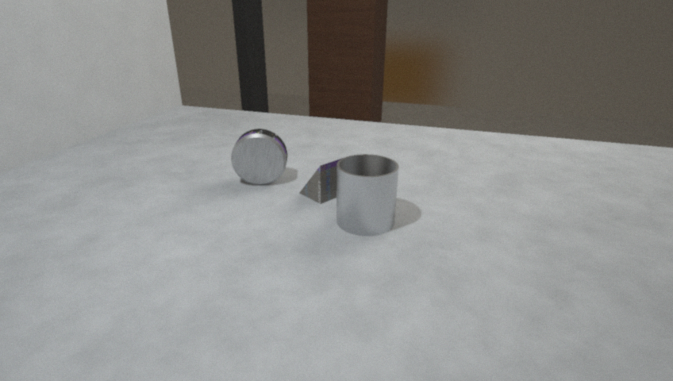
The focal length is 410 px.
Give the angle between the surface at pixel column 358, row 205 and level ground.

90 degrees.

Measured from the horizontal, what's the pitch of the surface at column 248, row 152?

90 degrees.

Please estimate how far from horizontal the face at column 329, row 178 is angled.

90 degrees.

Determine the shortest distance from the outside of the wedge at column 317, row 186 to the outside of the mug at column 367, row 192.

1 centimetre.

